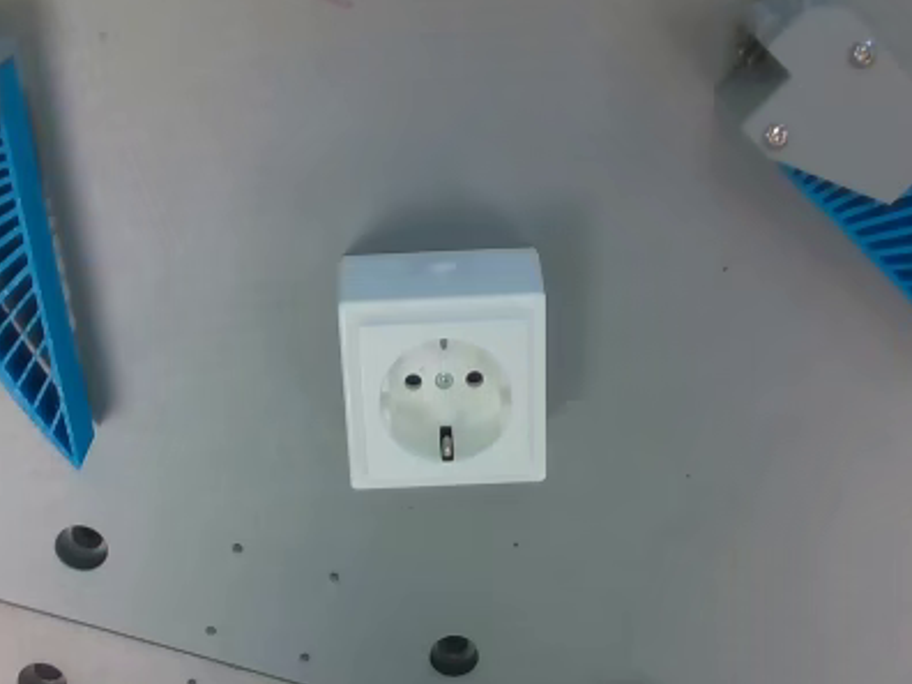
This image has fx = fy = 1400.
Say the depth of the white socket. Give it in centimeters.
The white socket sits 40.7 cm from the camera.

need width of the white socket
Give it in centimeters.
A gripper closing on the white socket needs an opening of about 5.9 cm.

